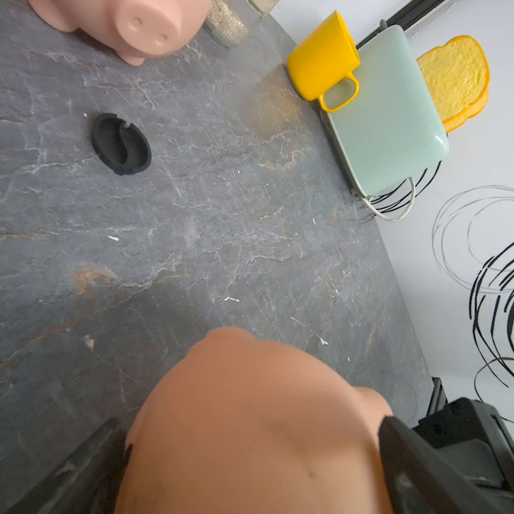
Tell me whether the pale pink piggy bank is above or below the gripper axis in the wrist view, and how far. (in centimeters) 12 cm up
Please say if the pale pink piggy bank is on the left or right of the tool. Left
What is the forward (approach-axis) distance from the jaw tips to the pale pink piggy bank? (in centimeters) 13 cm
